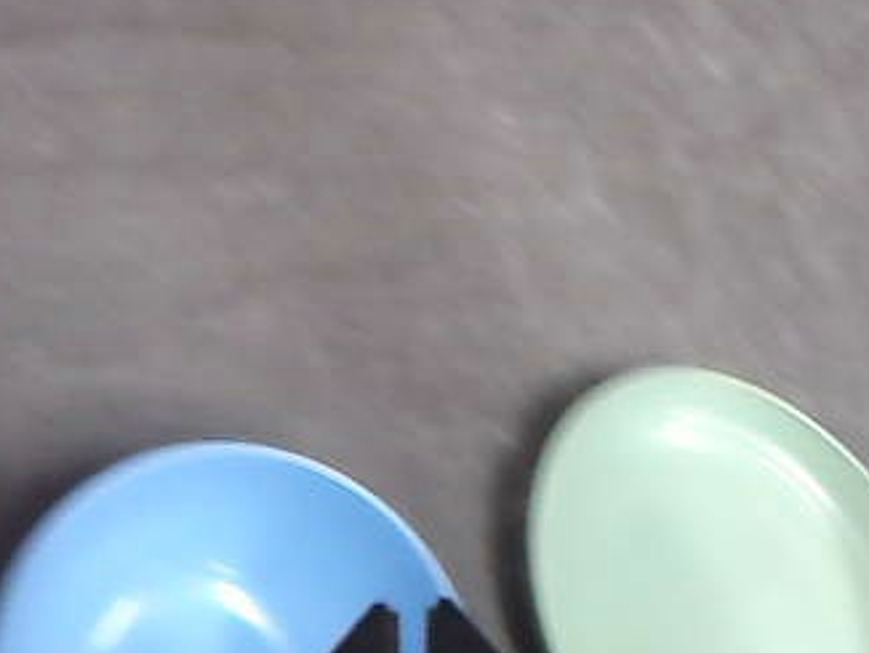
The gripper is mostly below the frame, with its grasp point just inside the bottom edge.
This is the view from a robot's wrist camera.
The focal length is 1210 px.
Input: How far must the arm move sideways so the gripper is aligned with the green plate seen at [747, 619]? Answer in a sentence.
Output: Seen from the wrist camera, the green plate is offset from the fingertips by 130mm to the right.
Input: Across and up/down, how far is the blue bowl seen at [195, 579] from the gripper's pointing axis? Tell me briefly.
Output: Move 69mm to the left and 128mm down.
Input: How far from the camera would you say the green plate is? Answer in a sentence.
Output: The estimated depth of the green plate from the camera is 477mm.
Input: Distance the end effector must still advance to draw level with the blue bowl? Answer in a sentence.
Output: The forward distance from the fingertips along the gripper's axis to the blue bowl is 221mm.
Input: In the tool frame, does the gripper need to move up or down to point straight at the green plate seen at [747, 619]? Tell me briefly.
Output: It's down.
